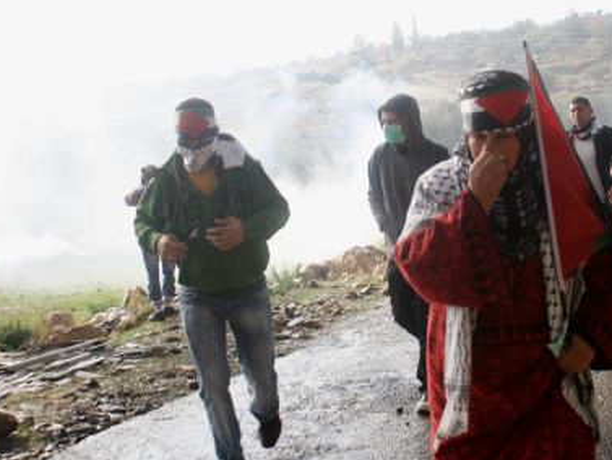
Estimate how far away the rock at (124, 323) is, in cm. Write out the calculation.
Endpoints: (112, 331), (136, 314)
Physical size ≈ 38.1 cm
Size in the image = sqrt((136 - 112)^2 + (331 - 314)^2) = 29 px
Focal length ≈ 700 px
Depth = focal length * physical size / size in the image = 700 * 38.1 / 29 = 919.7 cm
